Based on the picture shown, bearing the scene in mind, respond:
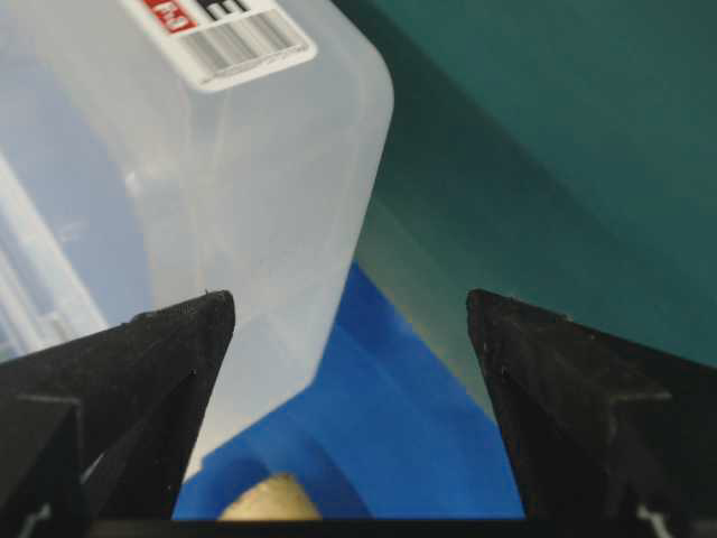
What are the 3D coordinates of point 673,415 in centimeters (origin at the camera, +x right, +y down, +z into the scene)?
(3.7, 1.6, 8.4)

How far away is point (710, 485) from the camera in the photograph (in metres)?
0.077

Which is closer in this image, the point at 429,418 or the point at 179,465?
the point at 179,465

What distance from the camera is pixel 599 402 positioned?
9.1 centimetres

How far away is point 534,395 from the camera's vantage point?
0.116 metres

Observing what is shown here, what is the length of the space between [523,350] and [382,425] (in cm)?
26.4

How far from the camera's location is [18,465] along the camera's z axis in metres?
0.078

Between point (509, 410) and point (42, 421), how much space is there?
0.080 m

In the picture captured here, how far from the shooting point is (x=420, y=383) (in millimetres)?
389

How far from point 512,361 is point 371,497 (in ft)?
0.822

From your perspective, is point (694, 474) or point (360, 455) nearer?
point (694, 474)

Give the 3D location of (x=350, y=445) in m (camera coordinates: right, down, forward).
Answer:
(-0.002, 0.085, 0.371)

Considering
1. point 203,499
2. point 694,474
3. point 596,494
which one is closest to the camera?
point 694,474

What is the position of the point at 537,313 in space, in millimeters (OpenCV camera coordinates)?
(33, 6, 132)

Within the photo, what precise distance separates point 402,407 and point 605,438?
0.973 feet

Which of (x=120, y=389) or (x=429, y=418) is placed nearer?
(x=120, y=389)

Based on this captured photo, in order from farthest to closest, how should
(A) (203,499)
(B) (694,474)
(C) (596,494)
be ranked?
(A) (203,499) → (C) (596,494) → (B) (694,474)

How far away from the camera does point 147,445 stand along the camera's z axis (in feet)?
0.407

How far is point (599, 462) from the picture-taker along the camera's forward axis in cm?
9.2

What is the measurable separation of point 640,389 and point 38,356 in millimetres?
83

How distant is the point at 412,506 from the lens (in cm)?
35.7

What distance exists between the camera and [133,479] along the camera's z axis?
11.9 cm

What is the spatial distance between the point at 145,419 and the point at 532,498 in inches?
2.61
